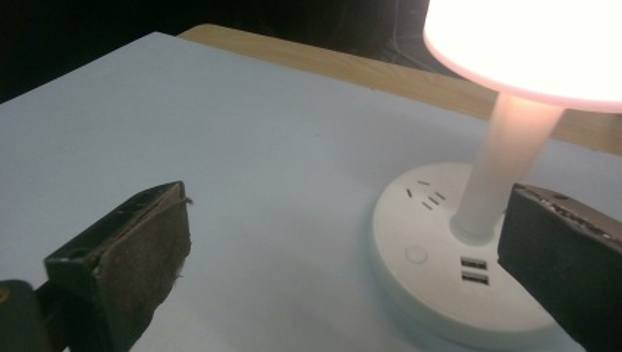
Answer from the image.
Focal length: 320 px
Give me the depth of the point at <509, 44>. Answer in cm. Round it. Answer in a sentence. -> The point at <509, 44> sits 9 cm from the camera.
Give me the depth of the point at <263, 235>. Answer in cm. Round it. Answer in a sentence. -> The point at <263, 235> sits 23 cm from the camera.
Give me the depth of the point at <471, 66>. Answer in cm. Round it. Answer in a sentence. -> The point at <471, 66> sits 10 cm from the camera.
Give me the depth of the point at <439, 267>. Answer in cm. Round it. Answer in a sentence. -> The point at <439, 267> sits 17 cm from the camera.
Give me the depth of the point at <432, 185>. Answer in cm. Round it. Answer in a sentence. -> The point at <432, 185> sits 21 cm from the camera.
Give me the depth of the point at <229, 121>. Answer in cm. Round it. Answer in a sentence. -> The point at <229, 121> sits 33 cm from the camera.
